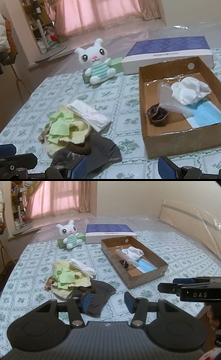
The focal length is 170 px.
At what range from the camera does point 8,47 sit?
1090 mm

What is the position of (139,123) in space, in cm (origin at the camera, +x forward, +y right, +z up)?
(43.3, 7.4, -8.7)

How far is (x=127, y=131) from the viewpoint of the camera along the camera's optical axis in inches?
16.61

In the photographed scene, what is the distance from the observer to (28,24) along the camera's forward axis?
5.936 ft

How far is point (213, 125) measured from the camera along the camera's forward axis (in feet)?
0.885

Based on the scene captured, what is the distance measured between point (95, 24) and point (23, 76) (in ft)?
3.628

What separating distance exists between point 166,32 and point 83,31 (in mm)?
1401

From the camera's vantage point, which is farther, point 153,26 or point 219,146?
point 153,26

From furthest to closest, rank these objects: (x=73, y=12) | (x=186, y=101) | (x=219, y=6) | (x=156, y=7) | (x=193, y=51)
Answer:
(x=73, y=12) → (x=156, y=7) → (x=219, y=6) → (x=193, y=51) → (x=186, y=101)

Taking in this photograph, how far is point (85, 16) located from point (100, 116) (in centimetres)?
203.3

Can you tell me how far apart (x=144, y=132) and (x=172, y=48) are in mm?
463

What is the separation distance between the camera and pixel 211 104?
0.401 m

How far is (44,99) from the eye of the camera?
2.439ft

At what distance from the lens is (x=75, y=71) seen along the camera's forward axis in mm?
931

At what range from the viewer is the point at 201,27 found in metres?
1.105

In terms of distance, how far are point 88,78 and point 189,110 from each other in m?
0.475

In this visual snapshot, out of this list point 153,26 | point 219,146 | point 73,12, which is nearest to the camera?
point 219,146

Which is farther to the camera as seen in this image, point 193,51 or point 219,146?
point 193,51

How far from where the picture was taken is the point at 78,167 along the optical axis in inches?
4.13

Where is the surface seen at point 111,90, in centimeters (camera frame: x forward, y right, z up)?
(63.2, 0.4, -0.5)

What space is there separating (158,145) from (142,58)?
425 mm

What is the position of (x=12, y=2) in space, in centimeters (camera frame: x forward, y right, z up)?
(154.8, -109.2, 102.6)

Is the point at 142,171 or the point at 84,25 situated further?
the point at 84,25
